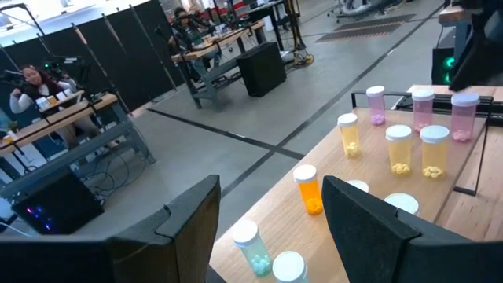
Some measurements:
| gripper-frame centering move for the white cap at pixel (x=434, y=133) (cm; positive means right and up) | +18.6, -2.8 |
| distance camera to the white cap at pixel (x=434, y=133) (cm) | 27.4 |
